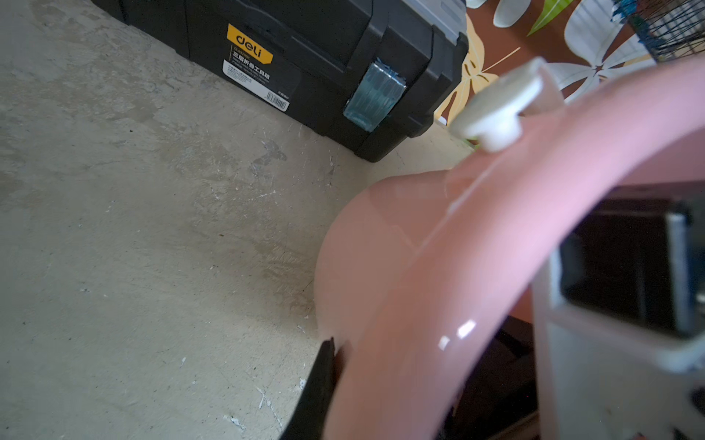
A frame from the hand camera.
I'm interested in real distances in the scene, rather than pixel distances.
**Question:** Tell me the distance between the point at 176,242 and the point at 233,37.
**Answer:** I get 21.4 cm.

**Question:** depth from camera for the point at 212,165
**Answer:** Close to 28.4 cm.

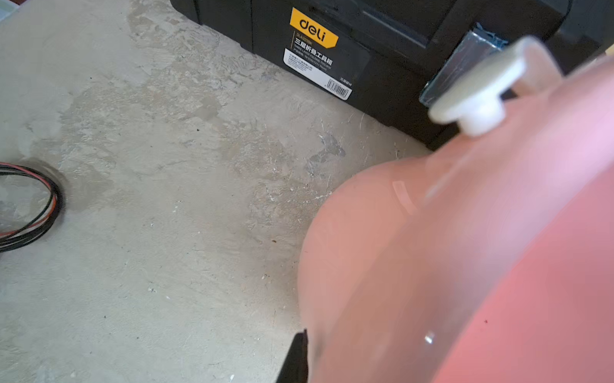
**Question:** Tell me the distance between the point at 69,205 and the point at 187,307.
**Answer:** I get 13.3 cm.

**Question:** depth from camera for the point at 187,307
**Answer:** Close to 22.4 cm.

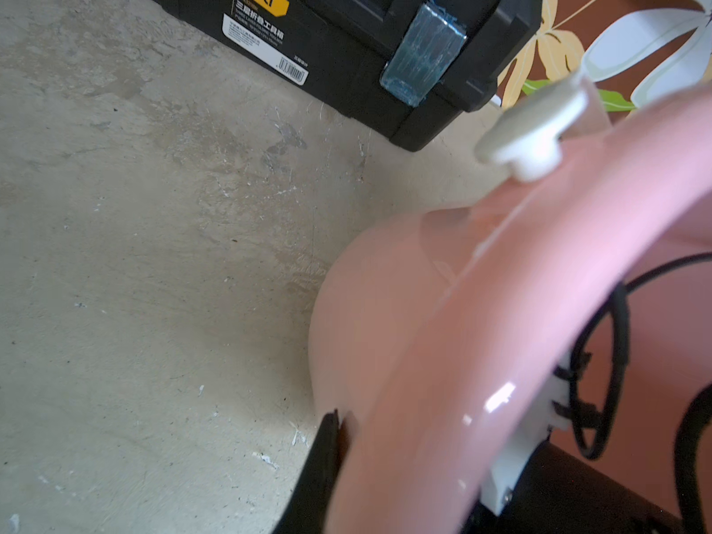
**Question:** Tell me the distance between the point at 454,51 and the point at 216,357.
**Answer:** I get 30.2 cm.

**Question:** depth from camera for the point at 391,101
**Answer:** Close to 31.2 cm.

